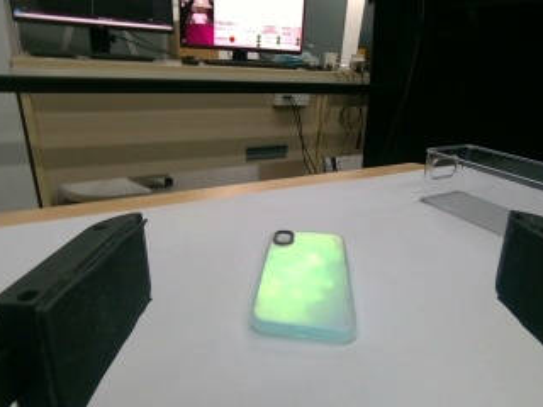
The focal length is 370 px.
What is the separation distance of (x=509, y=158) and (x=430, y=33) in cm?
100.7

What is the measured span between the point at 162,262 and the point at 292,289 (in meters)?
0.124

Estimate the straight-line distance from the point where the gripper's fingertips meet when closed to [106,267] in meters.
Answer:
0.062

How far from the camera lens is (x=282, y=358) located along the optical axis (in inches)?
9.16

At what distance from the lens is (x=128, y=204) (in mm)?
503

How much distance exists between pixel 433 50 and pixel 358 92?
0.299 m

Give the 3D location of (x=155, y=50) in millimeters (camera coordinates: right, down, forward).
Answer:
(-585, -775, 1868)

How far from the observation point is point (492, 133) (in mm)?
1136

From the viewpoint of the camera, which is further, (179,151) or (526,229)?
(179,151)

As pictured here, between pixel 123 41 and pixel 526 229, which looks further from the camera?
pixel 123 41

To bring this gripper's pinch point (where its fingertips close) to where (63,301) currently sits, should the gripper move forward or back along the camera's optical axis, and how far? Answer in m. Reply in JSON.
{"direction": "back", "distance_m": 0.054}

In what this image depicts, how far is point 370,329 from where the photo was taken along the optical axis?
26.0 cm

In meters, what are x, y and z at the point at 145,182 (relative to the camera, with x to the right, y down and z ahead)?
(-0.723, -0.121, 2.130)

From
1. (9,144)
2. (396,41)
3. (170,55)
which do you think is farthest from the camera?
(170,55)

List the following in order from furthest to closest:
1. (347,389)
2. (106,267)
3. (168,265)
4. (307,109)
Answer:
(307,109) > (168,265) > (347,389) > (106,267)

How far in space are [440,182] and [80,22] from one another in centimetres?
157.5

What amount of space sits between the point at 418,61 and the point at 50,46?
5.464 feet

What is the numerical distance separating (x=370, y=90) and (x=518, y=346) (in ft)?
4.393

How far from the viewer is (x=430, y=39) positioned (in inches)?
50.79

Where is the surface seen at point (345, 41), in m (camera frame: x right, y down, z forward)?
(0.504, -1.105, 2.489)

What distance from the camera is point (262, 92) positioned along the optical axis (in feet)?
4.010

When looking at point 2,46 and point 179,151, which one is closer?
point 2,46

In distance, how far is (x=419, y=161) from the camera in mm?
1401

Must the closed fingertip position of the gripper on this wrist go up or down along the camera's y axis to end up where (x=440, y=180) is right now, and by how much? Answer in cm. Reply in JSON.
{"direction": "up", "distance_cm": 3.8}

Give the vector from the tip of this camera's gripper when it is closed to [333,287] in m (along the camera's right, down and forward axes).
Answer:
(0.037, 0.060, 0.181)

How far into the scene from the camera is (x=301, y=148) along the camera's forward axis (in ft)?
5.691

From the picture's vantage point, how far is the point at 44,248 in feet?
1.121
